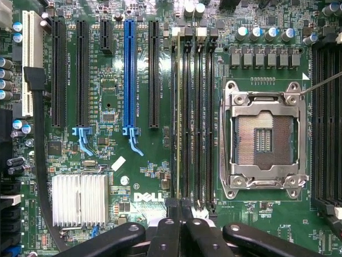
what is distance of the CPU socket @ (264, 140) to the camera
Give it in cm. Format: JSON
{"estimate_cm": 19.1}

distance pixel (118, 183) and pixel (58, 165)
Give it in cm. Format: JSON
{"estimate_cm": 5.6}

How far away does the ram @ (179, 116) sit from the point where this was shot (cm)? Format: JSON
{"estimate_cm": 18.7}

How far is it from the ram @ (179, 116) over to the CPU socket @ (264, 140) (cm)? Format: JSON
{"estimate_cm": 7.8}

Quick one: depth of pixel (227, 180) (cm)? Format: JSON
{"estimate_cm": 19.0}

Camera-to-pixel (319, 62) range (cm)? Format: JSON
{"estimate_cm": 19.1}

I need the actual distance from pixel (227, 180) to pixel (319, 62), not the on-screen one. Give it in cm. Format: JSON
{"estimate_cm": 13.1}

